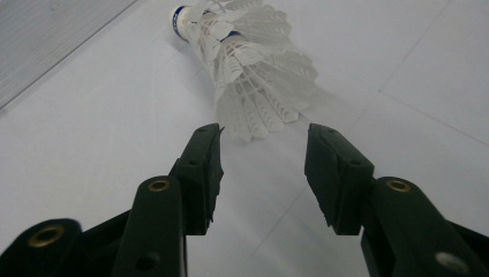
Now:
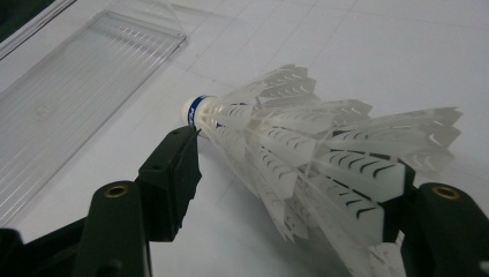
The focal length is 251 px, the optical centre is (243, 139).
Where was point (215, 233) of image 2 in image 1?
[182, 99]
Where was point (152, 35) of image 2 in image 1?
out of view
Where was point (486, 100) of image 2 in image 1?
[384, 35]
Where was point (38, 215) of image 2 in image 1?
[55, 82]
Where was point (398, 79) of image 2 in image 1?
[334, 14]
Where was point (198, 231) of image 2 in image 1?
[172, 98]
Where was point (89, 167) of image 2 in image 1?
[95, 54]
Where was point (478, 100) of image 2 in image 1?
[379, 34]
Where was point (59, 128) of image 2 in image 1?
[70, 24]
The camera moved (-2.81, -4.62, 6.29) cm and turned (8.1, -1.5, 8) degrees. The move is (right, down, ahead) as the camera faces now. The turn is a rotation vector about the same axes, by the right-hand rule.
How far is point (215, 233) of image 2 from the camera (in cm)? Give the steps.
Match in image 1: (182, 99)
Lens distortion: small
Without the rotation = (182, 99) rotated by (-8.1, 1.5, -8) degrees = (187, 143)
Parallax in y = 143 - 233 = -90 px
Pixels from centre = 143 - 139 = 4 px
Depth = (focal length × move down - pixels from centre × move ahead) / parallax = (251 × (-4.62) - 4 × 6.29) / (-90) = (-1159.62 - 25.16) / (-90) = -1184.78 / (-90) = 13.2 cm
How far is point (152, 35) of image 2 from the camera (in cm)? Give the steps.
Match in image 1: out of view, so can't triangulate
Depth ≈ 24.3 cm
